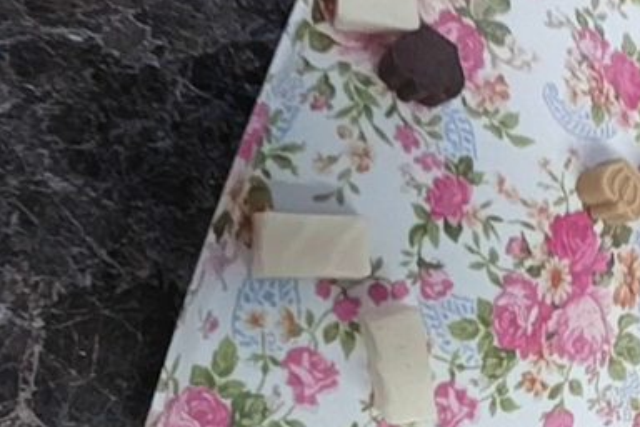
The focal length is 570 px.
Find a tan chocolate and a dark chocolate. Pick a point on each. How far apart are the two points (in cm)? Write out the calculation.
Tan chocolate: pixel (612, 190), depth ≈ 18.7 cm
Dark chocolate: pixel (419, 69), depth ≈ 17.3 cm
Offset in the image plane ≈ 8.5 cm
Depth offset = 18.7 - 17.3 = 1.4 cm
Straight-line distance = sqrt(offset in the image plane^2 + depth offset^2) = sqrt(8.5^2 + 1.4^2) = 8.6 cm
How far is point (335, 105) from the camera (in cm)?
18.4
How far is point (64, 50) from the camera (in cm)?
17.1
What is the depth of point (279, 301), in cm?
17.9
